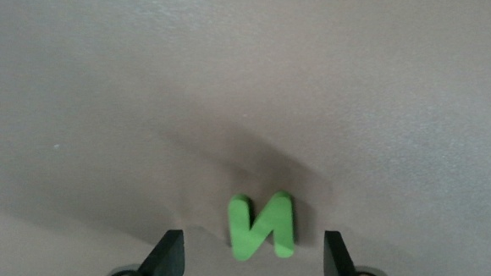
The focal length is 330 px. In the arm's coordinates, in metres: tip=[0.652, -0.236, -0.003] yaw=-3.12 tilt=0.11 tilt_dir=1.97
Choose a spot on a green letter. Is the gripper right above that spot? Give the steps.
Green letter: at (275, 219)
Where the gripper would land: (253, 253)
Error right in the image ≈ 0.011 m
Error up in the image ≈ 0.023 m
Image right, in the arm's axes = (cos(yaw), sin(yaw)) = (cos(-3.12), sin(-3.12)) = (-1.000, -0.022)
Image up, in the arm's axes = (-sin(yaw), cos(yaw)) = (0.022, -1.000)
Move = error right × image right + error up × image up = 0.011 × (-1.000, -0.022) + 0.023 × (0.022, -1.000) = (-0.010, -0.023) m
Goal = tip + move = (0.652, -0.236) + (-0.010, -0.023) = (0.642, -0.259) m
Length of the move = √((-0.010)² + (-0.023)²) = 0.025 m
Lined up (within 0.02 m)? 0.025 ≥ 0.02, so no
